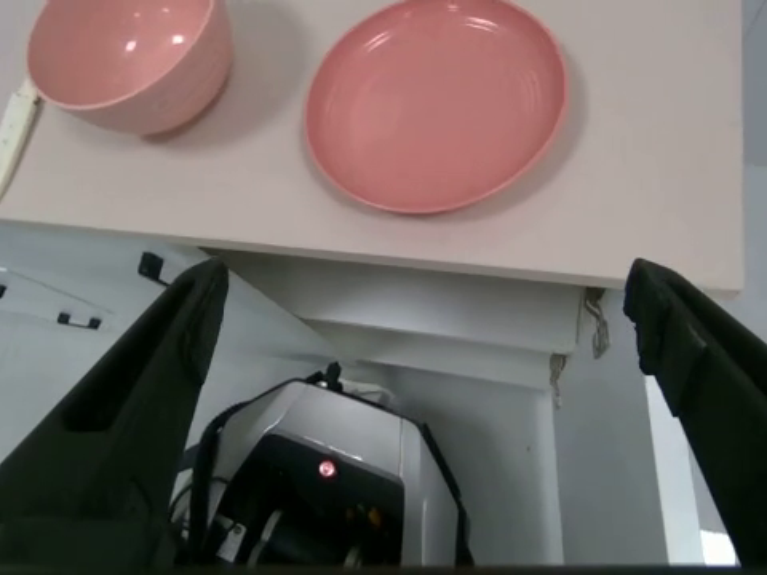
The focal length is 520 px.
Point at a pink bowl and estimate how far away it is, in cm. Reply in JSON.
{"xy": [128, 56], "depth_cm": 41.2}
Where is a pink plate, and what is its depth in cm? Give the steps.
Location: (437, 98)
Endpoints: (307, 107), (566, 107)
Size in the image = 566 - 307 = 259 px
Real size ≈ 17.0 cm
Distance from the camera = focal length × real size / size in the image = 520 × 17.0 / 259 = 34.1 cm
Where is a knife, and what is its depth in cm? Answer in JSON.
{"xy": [21, 109], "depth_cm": 44.5}
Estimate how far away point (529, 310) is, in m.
0.652
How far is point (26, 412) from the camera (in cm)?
131.1
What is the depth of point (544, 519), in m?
0.959
